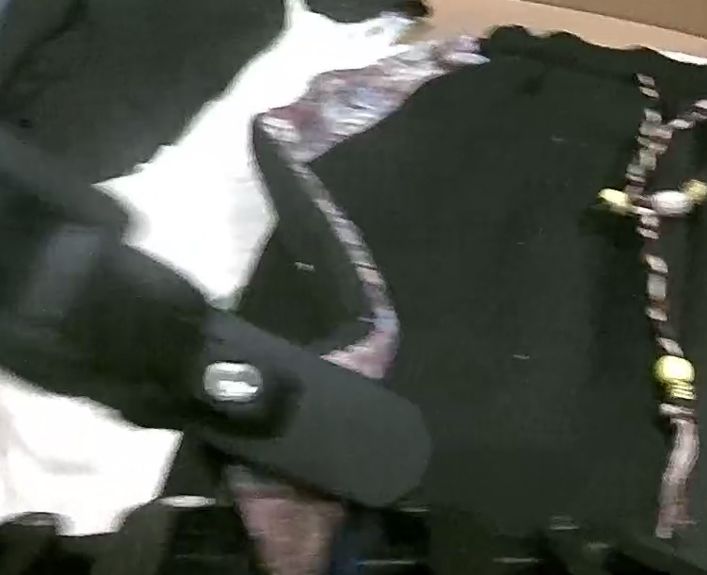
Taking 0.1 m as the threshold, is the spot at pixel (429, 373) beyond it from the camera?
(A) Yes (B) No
A
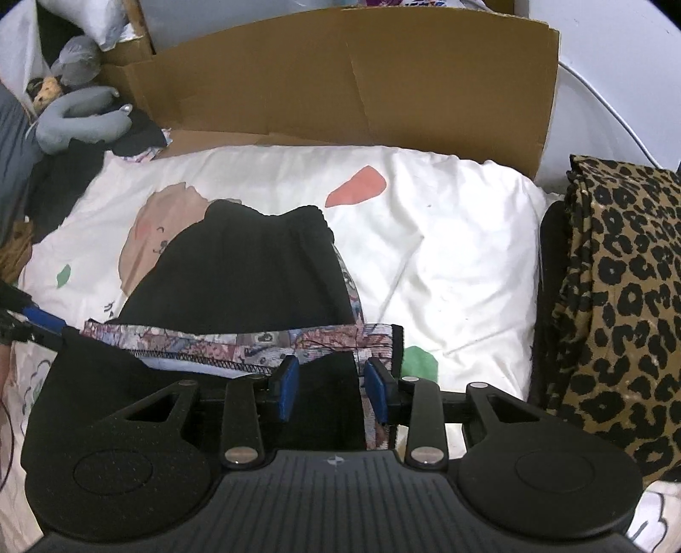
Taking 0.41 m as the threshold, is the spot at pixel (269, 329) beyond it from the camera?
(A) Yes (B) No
B
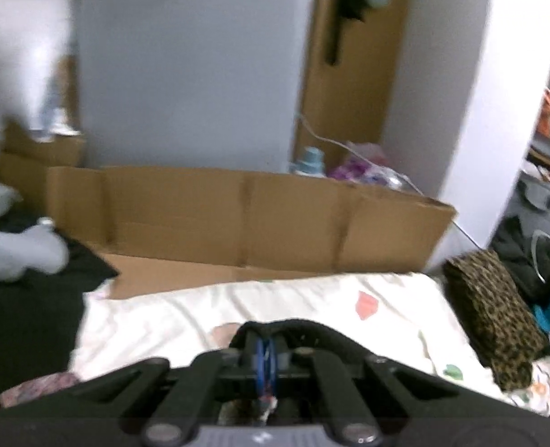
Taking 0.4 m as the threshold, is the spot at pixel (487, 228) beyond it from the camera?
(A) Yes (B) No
A
